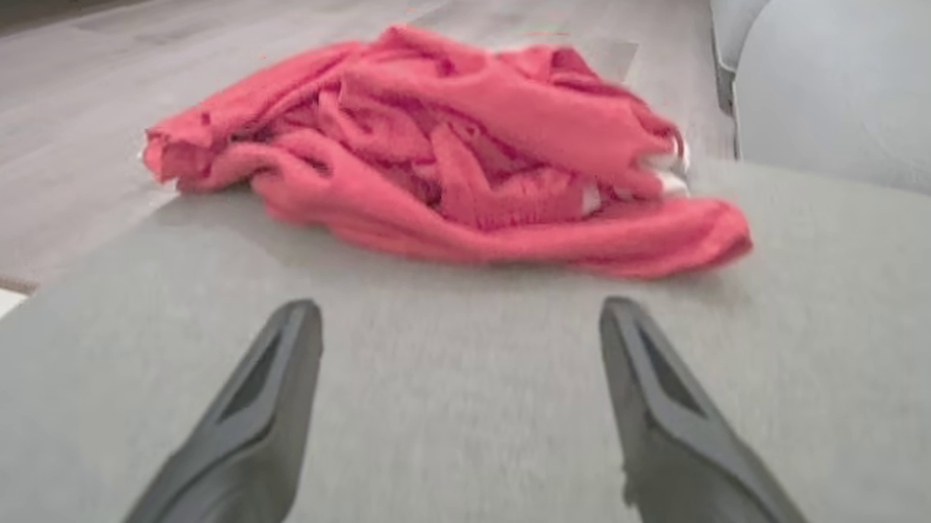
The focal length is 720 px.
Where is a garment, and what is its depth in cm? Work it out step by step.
Location: (455, 146)
Edge pixels: (438, 261), (466, 43)
Apparent span = sqrt((466 - 438)^2 + (261 - 43)^2) = 220 px
Physical span: about 9.9 cm
Distance = focal length * physical span / apparent span = 720 * 9.9 / 220 = 32.4 cm
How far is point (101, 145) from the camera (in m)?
1.31
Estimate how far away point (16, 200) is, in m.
1.11
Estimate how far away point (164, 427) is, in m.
0.23
